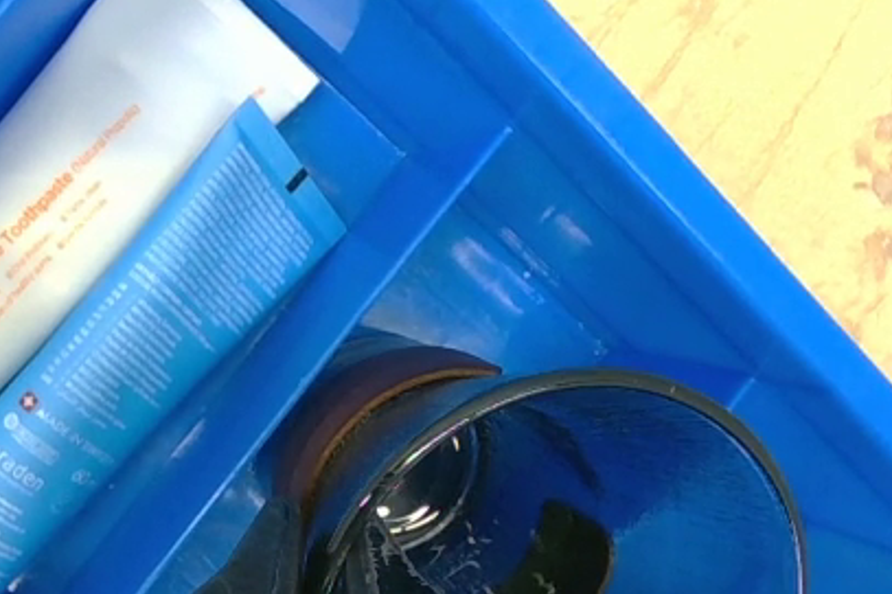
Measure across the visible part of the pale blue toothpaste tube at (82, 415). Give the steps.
Physical span ~ 3.0 cm
Endpoints: (27, 365), (128, 456)
Apparent span = sqrt((128 - 27)**2 + (456 - 365)**2) = 136 px
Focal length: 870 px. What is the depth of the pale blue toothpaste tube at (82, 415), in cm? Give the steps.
Distance = focal length * physical span / apparent span = 870 * 3.0 / 136 = 19.2 cm
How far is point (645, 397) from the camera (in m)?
0.132
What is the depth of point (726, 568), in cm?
14.8
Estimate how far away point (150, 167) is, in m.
0.191
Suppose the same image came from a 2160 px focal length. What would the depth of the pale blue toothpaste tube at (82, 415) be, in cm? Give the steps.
Distance = focal length * physical span / apparent span = 2160 * 3.0 / 136 = 47.6 cm
